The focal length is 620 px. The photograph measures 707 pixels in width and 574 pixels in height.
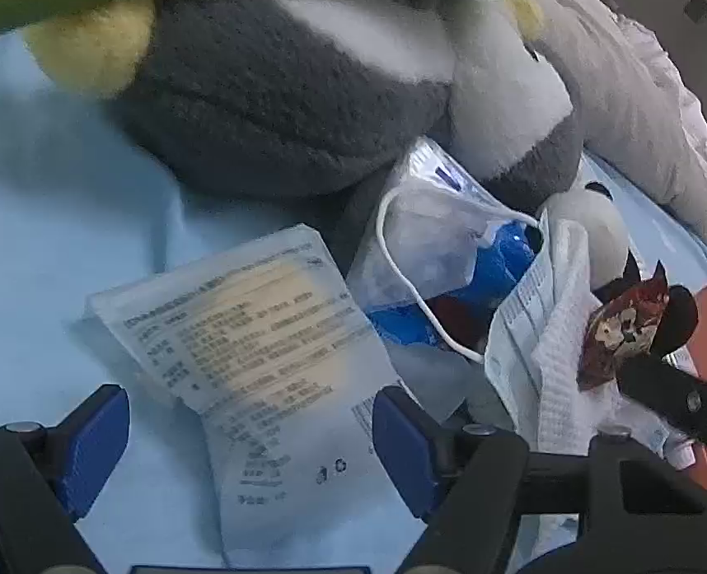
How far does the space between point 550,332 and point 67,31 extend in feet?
0.654

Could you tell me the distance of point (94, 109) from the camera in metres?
0.215

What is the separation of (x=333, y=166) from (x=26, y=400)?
0.432 ft

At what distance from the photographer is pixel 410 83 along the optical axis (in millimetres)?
238

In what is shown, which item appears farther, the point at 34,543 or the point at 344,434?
the point at 344,434

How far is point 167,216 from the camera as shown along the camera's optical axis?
20.5cm

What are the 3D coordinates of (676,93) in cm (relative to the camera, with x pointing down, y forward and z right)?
(-34.4, 100.1, 61.7)

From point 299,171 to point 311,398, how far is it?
0.085 m

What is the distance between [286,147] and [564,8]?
1.652 ft

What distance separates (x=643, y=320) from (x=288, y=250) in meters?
0.166

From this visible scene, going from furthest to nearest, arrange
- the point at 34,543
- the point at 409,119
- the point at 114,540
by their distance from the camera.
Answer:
the point at 409,119
the point at 114,540
the point at 34,543

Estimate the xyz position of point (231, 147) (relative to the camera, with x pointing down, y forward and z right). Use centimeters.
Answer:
(-4.6, 19.7, -4.0)

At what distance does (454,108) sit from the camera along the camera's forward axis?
0.279 metres

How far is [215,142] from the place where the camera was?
7.62 inches

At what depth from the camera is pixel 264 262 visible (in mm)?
189

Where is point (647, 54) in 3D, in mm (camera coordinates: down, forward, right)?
(-470, 1133, 638)

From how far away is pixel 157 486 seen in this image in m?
0.159

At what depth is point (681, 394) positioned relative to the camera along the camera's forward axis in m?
0.191

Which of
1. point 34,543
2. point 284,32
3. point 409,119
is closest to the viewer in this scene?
point 34,543

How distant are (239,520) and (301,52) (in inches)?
5.80

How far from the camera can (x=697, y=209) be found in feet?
2.239

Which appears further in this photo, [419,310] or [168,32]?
[419,310]

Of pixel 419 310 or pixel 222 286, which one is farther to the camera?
pixel 419 310
